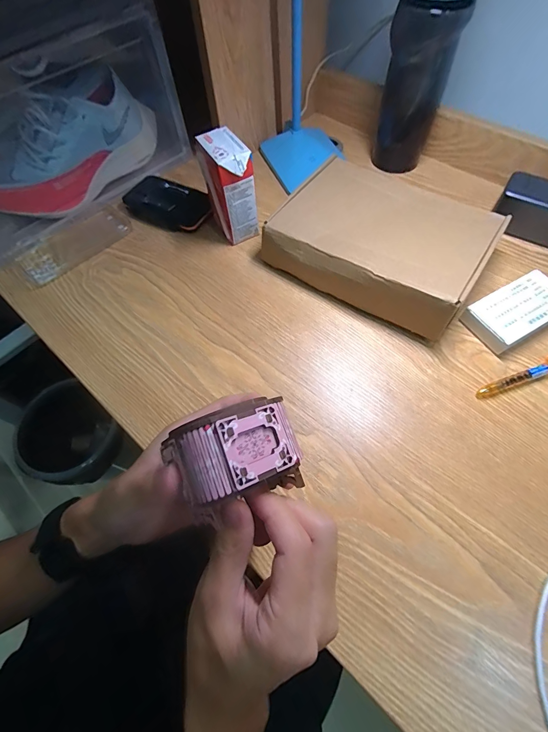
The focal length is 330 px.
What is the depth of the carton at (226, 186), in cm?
40.5
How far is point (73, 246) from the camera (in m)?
0.438
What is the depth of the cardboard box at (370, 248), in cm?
39.2
